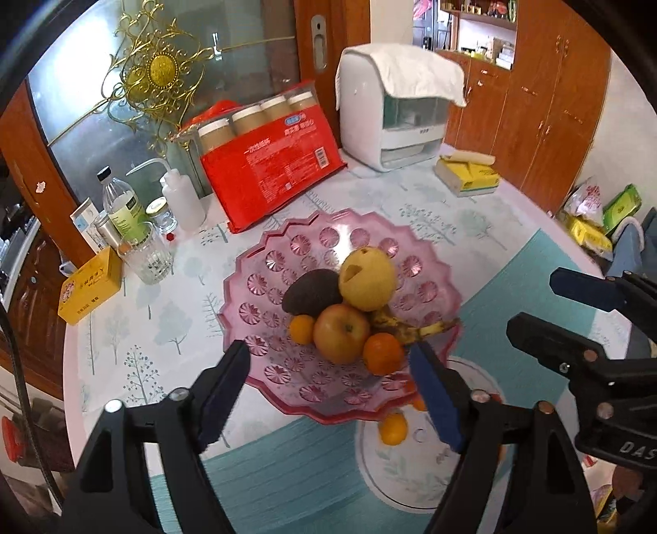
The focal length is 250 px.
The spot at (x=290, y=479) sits 0.213 metres from the camera.
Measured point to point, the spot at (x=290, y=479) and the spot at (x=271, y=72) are 0.742 metres apart.
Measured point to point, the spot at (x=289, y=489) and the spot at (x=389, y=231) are 0.353 metres apart.
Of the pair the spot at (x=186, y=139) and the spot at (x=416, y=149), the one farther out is the spot at (x=416, y=149).
